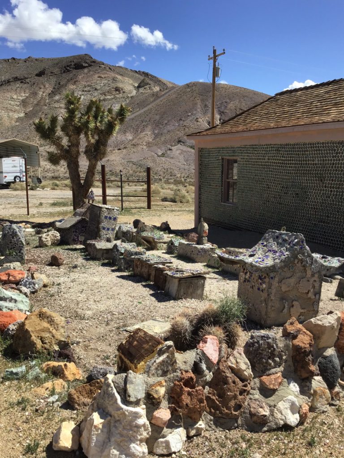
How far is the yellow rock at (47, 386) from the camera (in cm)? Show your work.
Opposite edges: (32, 391), (66, 384)
Physical size ≈ 36.0 cm
Size in the image = √((66 − 32)² + (391 − 384)²) = 35 px
Focal length ≈ 430 px
Depth = focal length × physical size ÷ size in the image = 430 × 36.0 ÷ 35 = 442.3 cm
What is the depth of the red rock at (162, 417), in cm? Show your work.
Opposite edges: (166, 408), (158, 426)
Physical size ≈ 18.0 cm
Size in the image = √((166 − 158)² + (426 − 408)²) = 20 px
Depth = focal length × physical size ÷ size in the image = 430 × 18.0 ÷ 20 = 387.0 cm
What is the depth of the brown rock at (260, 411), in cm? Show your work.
Opposite edges: (258, 398), (258, 424)
Physical size ≈ 25.7 cm
Size in the image = 424 − 398 = 26 px
Depth = focal length × physical size ÷ size in the image = 430 × 25.7 ÷ 26 = 425.0 cm
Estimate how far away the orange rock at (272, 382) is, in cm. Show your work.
Opposite edges: (259, 380), (282, 380)
Physical size ≈ 24.9 cm
Size in the image = 282 − 259 = 23 px
Depth = focal length × physical size ÷ size in the image = 430 × 24.9 ÷ 23 = 465.5 cm
